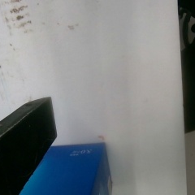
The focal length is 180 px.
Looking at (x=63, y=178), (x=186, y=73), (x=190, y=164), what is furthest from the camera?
(x=190, y=164)

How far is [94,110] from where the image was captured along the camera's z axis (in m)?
0.306

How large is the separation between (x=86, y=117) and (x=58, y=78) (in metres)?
0.081

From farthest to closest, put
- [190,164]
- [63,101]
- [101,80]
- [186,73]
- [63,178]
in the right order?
1. [190,164]
2. [186,73]
3. [63,101]
4. [101,80]
5. [63,178]

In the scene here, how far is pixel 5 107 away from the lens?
334 mm

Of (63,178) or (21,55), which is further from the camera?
(21,55)

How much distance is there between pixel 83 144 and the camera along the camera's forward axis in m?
0.323

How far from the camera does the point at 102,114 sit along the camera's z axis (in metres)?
0.306

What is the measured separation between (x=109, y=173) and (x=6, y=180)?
281 mm

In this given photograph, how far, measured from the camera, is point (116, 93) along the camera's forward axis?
29.2 centimetres

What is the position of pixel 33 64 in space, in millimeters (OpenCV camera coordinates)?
(-104, -54, 306)

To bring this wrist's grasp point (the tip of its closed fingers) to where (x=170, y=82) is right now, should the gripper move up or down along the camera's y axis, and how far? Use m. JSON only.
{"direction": "up", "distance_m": 0.032}

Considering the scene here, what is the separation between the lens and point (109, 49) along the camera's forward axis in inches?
10.89

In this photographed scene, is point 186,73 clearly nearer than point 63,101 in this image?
No

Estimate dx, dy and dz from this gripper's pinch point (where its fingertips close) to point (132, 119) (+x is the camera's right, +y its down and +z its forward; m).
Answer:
(0.034, 0.029, 0.187)

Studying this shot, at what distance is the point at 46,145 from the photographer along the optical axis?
9.0 cm

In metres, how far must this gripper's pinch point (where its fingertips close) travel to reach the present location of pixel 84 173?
0.168

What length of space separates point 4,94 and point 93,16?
20.2cm

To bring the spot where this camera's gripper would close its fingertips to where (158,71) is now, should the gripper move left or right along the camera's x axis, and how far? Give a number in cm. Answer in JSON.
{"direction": "right", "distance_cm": 7.0}

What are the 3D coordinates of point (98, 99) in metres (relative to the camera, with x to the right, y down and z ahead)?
(0.001, 0.003, 0.300)

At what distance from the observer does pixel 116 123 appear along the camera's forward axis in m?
0.305

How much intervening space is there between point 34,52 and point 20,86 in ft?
0.210

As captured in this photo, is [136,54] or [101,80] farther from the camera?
[101,80]

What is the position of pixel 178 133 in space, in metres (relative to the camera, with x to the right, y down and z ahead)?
(0.140, 0.063, 0.289)

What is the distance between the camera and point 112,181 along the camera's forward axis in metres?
0.336

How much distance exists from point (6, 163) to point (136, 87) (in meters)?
0.240

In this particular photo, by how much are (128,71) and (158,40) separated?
0.219ft
